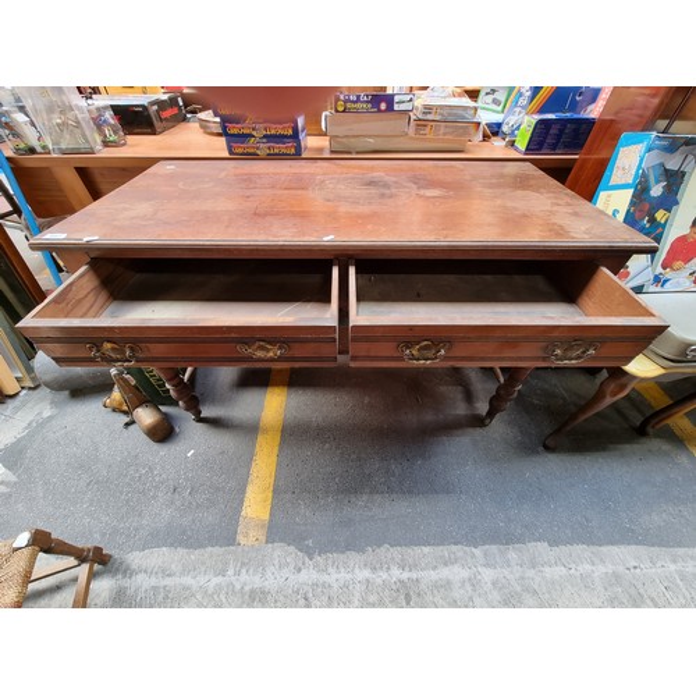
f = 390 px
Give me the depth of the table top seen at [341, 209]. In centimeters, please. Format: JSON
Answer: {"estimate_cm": 77.4}
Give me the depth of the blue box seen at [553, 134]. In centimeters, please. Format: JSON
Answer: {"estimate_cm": 98.5}
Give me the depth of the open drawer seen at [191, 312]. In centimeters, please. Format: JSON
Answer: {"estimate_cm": 77.3}
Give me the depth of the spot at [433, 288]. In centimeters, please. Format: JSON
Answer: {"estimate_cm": 82.4}
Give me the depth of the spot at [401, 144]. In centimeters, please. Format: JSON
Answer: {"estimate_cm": 101.3}
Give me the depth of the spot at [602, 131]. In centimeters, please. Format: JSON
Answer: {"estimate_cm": 91.3}
